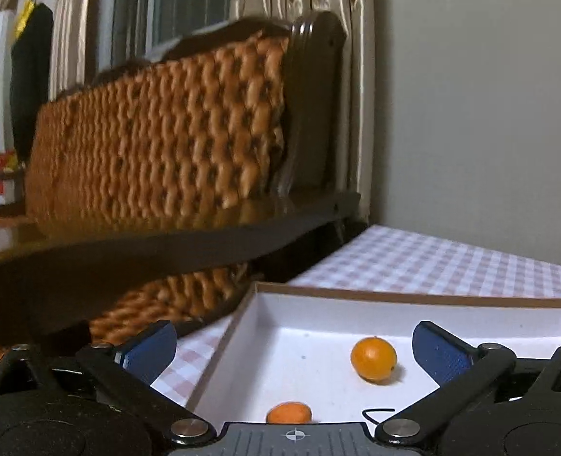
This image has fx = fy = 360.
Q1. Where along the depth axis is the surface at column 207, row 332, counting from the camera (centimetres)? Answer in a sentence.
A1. The camera is 32.4 centimetres from the surface at column 207, row 332.

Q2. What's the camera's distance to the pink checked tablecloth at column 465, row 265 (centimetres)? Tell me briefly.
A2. 47.5 centimetres.

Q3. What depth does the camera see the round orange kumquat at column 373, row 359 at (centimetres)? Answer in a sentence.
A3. I'd say 24.3 centimetres.

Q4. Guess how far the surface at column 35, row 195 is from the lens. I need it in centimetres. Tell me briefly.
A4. 131.0 centimetres or so.

